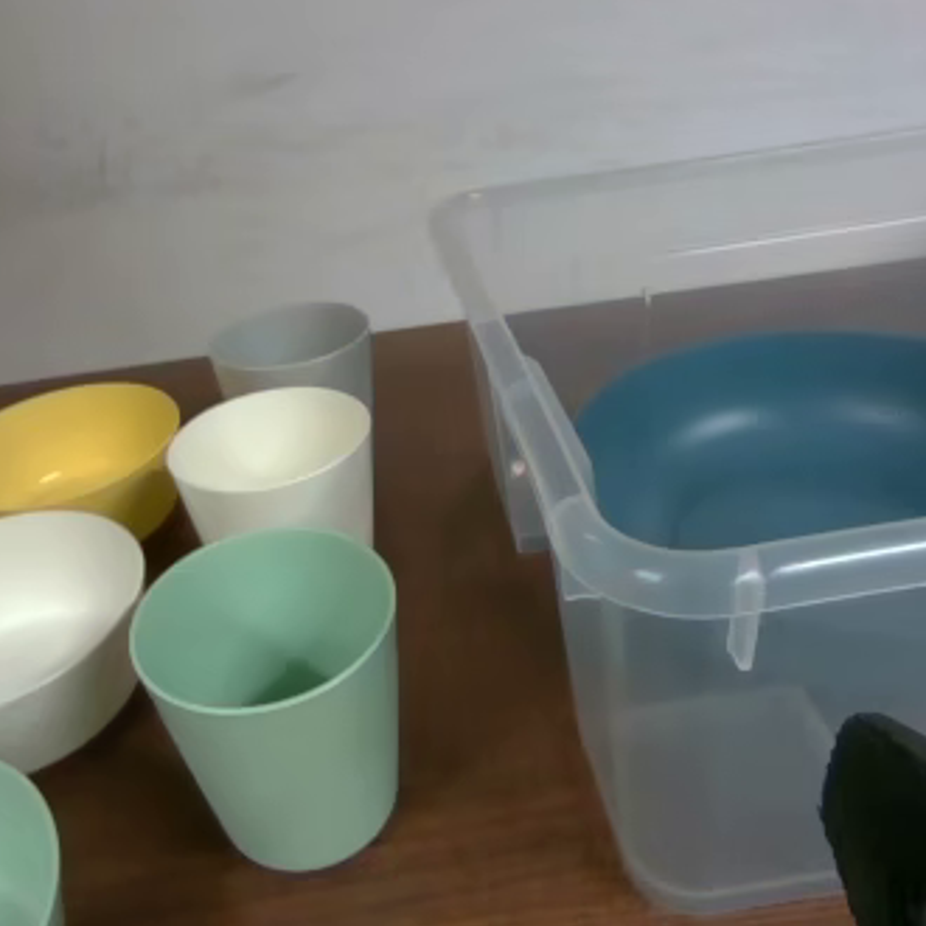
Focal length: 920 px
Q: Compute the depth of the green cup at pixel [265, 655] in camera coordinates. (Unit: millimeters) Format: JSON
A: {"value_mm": 298}
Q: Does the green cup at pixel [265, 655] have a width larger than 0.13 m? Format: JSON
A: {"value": false}
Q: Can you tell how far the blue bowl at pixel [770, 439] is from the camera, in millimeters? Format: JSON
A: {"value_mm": 412}
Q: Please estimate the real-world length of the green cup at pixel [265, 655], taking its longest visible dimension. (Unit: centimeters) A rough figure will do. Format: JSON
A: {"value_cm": 10}
